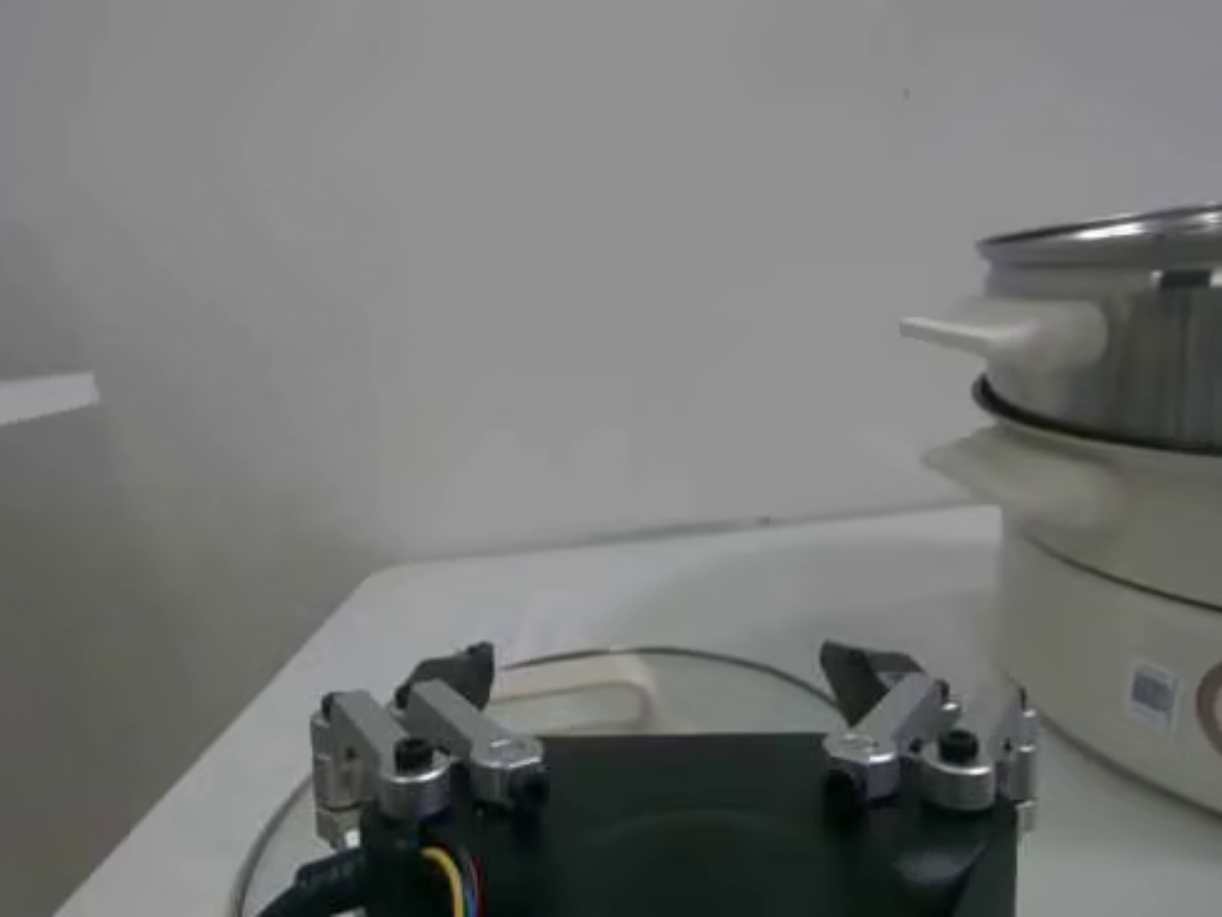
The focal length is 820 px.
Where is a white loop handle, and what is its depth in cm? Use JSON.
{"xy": [1040, 338], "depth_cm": 30.2}
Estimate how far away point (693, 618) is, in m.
0.544
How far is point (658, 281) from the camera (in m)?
0.658
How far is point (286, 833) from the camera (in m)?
0.379
